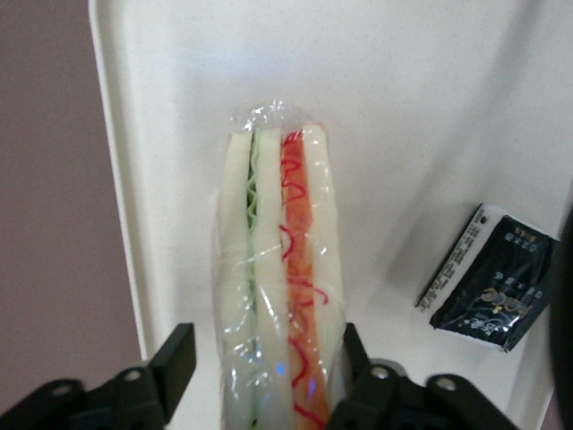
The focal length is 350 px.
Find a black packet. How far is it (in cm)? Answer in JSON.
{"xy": [494, 269], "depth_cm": 17.5}
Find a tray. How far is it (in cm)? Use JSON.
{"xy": [442, 98], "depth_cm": 17.4}
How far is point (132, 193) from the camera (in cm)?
18.2
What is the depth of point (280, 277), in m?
0.14
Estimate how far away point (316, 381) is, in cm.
12.2
